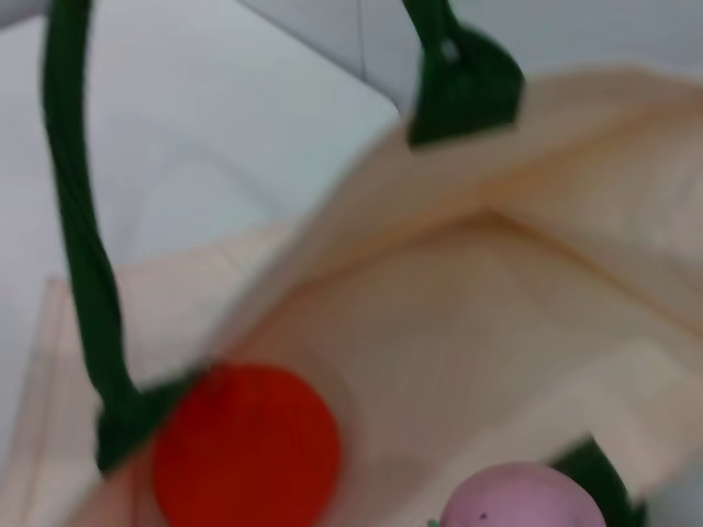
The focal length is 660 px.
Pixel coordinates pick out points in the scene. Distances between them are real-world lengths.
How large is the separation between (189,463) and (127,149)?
1.111 feet

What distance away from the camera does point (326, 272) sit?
404 mm

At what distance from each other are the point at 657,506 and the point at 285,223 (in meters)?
0.28

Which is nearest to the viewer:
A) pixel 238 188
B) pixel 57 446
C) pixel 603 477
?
pixel 603 477

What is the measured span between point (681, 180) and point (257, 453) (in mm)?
263

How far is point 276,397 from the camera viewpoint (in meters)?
0.28

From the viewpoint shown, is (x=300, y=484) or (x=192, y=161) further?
(x=192, y=161)

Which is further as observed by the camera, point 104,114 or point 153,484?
point 104,114

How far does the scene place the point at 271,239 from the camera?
17.48 inches

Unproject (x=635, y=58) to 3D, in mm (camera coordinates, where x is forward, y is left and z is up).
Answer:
(345, -142, 106)

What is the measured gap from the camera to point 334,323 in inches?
14.94

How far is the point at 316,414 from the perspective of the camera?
291 mm

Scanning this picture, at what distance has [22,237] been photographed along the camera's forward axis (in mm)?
475

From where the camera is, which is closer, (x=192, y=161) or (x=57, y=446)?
(x=57, y=446)

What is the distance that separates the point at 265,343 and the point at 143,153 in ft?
0.76

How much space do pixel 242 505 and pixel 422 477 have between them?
0.09 meters

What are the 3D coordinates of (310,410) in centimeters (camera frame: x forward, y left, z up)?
(28.8, 2.1, -6.3)

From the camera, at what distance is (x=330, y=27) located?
0.57 m

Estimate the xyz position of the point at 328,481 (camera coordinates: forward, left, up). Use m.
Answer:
(0.292, 0.013, -0.095)

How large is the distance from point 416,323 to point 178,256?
173 millimetres

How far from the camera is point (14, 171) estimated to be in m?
0.53

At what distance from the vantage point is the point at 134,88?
23.16 inches

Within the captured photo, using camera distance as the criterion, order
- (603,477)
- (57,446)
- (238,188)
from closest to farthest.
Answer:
1. (603,477)
2. (57,446)
3. (238,188)
